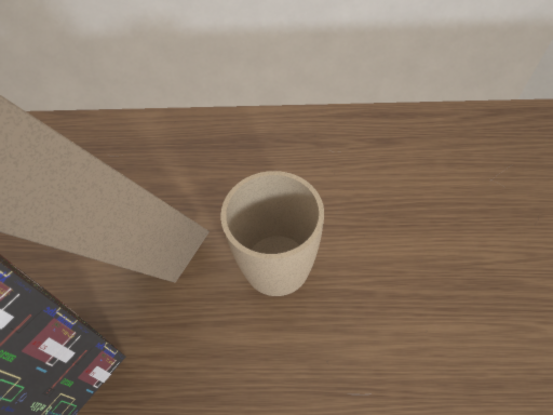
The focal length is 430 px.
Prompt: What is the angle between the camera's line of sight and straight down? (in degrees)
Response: ~33 degrees

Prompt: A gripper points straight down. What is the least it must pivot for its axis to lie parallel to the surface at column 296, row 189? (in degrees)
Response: ~1 degree

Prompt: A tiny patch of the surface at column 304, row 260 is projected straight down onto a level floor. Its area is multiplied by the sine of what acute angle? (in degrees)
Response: ~3 degrees

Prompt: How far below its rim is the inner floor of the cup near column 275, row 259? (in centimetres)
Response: ~6.8 centimetres

